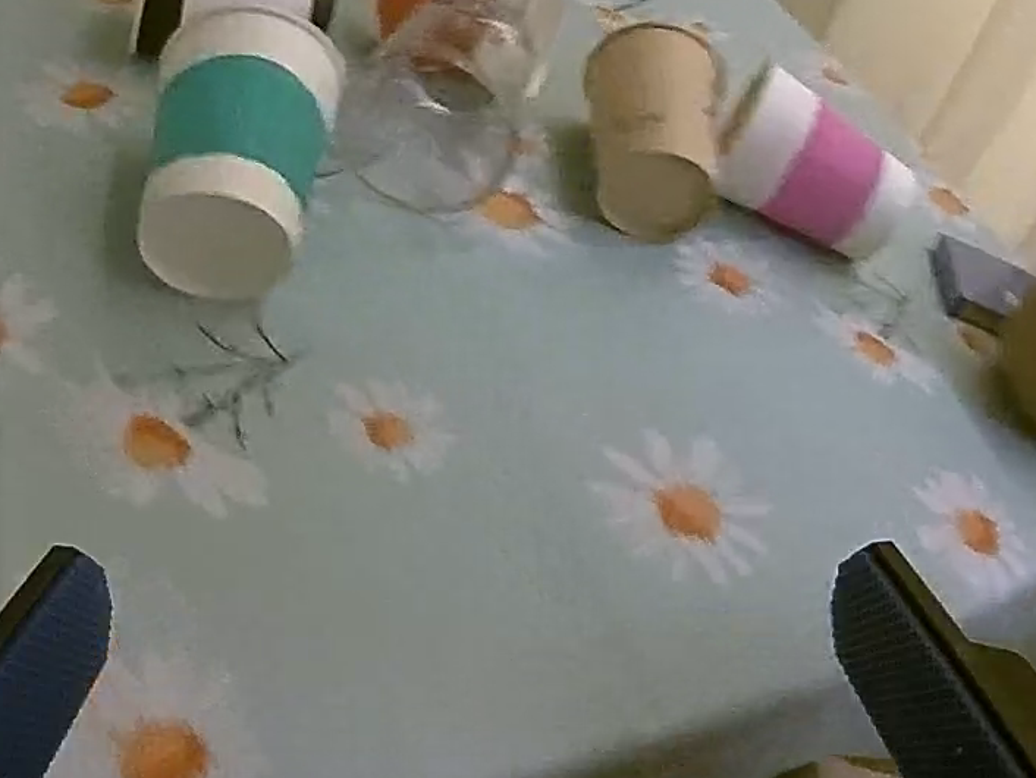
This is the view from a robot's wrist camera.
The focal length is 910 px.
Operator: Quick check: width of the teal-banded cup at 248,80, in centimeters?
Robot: 5.7 cm
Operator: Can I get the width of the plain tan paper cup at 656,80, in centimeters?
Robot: 5.3 cm
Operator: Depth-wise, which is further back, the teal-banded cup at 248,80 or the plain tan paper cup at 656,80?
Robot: the plain tan paper cup
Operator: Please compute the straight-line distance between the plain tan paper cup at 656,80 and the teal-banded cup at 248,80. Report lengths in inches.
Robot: 7.2 in
